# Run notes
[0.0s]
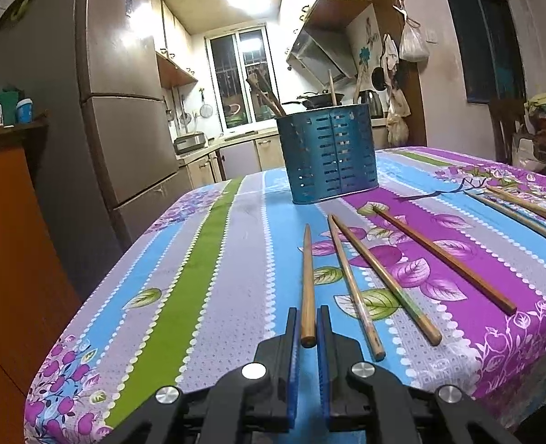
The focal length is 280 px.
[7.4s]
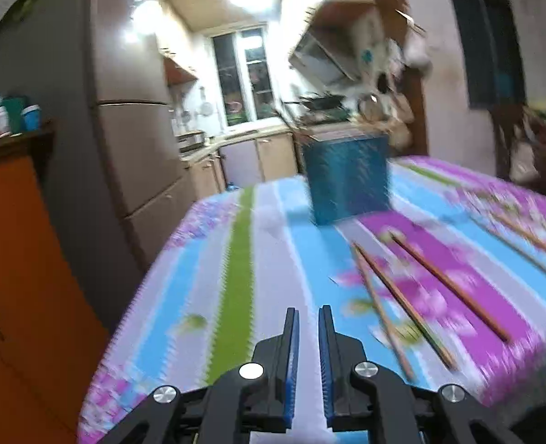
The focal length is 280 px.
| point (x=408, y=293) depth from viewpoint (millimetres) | 257 |
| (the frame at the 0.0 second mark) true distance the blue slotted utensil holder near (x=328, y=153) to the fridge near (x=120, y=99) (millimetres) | 785 |
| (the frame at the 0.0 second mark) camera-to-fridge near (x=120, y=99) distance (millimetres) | 786 |
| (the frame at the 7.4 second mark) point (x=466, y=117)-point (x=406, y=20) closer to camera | point (x=406, y=20) |
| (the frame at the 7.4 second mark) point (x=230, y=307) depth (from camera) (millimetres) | 310 |
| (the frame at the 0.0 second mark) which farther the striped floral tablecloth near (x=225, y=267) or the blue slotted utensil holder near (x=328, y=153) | blue slotted utensil holder |
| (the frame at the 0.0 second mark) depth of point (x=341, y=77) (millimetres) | 2182 |
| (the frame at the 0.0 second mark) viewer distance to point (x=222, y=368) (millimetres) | 156 |
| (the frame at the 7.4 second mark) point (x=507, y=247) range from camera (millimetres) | 273 |
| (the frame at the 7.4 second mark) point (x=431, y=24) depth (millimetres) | 1146 |
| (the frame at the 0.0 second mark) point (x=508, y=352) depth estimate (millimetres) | 104 |
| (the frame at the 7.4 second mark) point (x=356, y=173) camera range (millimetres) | 433 |
